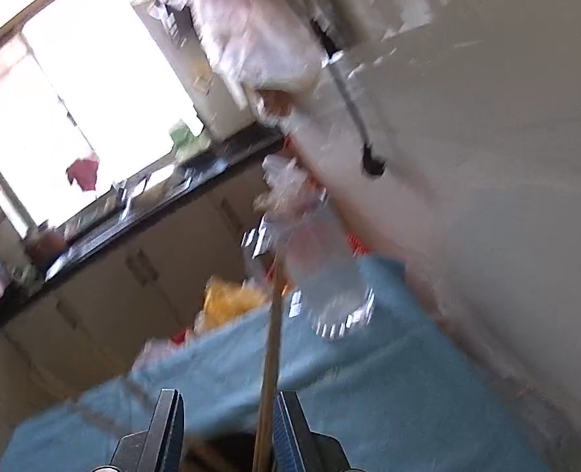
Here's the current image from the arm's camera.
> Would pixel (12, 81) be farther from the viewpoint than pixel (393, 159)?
Yes
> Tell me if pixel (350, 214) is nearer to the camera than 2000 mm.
Yes
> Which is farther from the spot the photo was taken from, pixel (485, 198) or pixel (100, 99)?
pixel (100, 99)
